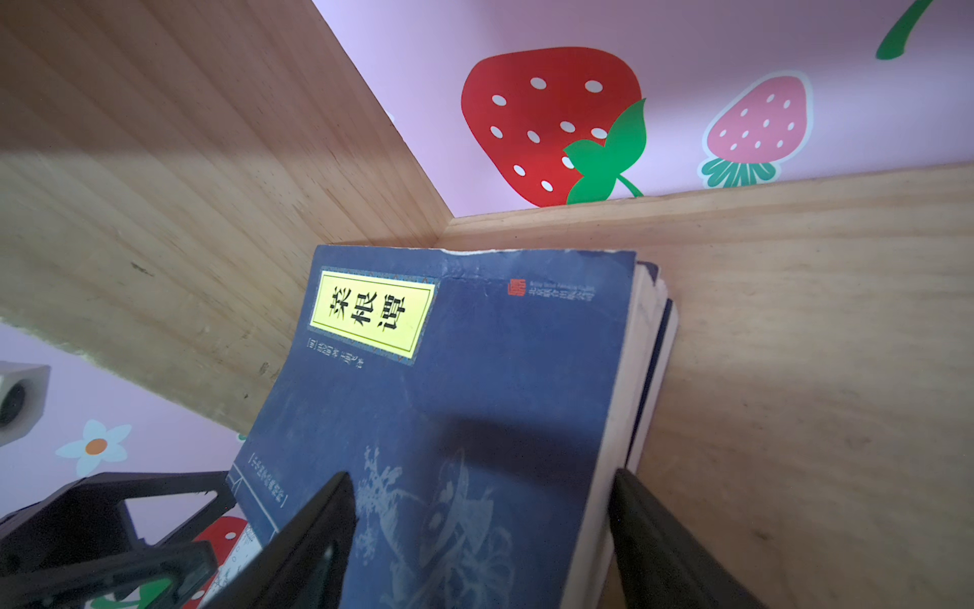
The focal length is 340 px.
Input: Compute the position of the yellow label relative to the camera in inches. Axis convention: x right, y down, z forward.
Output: (-2.1, 0.2, 6.3)
